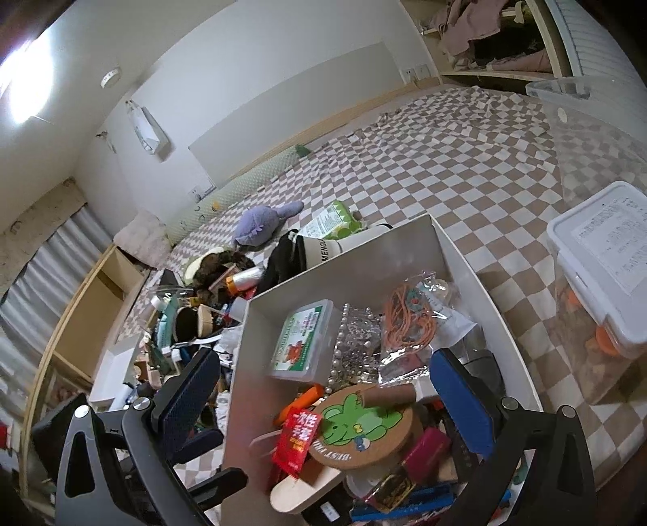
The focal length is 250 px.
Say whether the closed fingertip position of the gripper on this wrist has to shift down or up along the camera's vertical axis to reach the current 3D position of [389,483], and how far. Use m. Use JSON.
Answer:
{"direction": "down", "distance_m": 0.108}

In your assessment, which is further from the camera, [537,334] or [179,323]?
[179,323]

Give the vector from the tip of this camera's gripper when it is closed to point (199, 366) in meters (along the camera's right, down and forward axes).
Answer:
(-0.052, -0.002, -0.042)

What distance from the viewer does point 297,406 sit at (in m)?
0.24

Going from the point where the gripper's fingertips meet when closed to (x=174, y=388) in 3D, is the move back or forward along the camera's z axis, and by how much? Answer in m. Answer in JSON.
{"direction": "back", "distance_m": 0.058}

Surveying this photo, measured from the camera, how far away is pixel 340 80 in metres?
0.92

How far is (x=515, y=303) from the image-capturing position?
0.23m

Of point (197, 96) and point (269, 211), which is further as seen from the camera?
point (197, 96)

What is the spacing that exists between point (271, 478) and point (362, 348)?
17.3cm

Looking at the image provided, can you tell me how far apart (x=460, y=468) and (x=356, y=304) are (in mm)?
228

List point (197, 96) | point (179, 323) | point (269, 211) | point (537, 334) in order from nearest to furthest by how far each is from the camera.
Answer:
point (537, 334), point (179, 323), point (269, 211), point (197, 96)

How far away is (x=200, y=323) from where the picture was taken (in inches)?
18.72

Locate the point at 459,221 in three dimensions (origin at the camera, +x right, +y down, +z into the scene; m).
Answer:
(0.222, -0.096, 0.367)

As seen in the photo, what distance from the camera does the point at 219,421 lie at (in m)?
0.29

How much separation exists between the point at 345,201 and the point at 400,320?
0.42 metres

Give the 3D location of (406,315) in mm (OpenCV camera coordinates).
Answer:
(81, 36, 240)

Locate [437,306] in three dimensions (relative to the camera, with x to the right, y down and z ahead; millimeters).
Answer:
(117, 29, 243)

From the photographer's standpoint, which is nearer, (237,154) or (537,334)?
(537,334)

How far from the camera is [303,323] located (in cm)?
29.2

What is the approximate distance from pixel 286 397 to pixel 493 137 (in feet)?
2.35

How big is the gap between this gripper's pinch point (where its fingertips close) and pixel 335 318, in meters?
0.15

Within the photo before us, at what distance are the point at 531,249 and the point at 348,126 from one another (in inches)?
41.17

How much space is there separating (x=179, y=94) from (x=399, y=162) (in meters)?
1.12

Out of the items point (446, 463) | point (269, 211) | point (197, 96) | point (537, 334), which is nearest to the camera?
point (446, 463)

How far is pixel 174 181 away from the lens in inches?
44.36

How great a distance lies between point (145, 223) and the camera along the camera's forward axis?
1.12 meters

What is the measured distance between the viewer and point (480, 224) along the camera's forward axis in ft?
1.11
